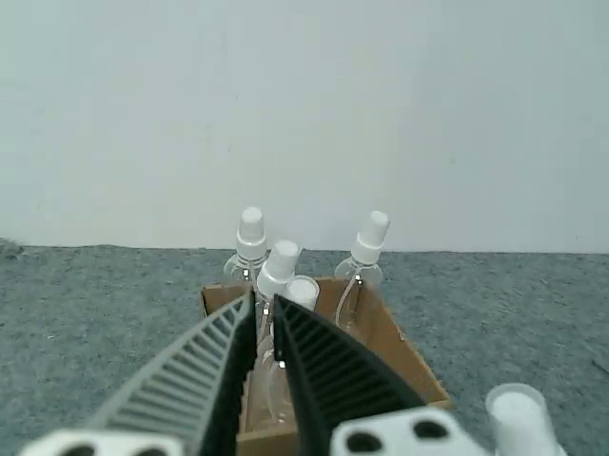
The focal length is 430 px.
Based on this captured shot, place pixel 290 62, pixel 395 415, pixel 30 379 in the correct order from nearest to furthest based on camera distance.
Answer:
pixel 395 415
pixel 30 379
pixel 290 62

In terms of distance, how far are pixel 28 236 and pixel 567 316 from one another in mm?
649

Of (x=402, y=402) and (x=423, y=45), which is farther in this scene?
(x=423, y=45)

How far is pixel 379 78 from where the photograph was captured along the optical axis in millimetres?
497

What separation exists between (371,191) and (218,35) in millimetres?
266

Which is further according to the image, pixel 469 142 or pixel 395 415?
pixel 469 142

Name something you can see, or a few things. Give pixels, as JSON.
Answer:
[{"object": "cardboard box", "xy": [403, 356]}]

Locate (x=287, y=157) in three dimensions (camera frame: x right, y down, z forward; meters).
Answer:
(-0.021, -0.095, 0.533)

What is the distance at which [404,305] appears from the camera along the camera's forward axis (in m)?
0.470

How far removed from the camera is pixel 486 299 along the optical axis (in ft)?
1.630

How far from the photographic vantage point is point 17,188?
0.505 meters

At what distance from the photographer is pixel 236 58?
1.517 feet

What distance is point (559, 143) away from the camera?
590 millimetres

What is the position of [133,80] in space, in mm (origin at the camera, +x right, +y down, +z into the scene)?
(-183, -164, 462)

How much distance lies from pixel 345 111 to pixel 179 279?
273 mm

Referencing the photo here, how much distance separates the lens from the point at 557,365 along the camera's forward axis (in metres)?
0.425

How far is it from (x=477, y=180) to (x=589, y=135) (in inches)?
6.37

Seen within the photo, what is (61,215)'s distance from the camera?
0.531 meters
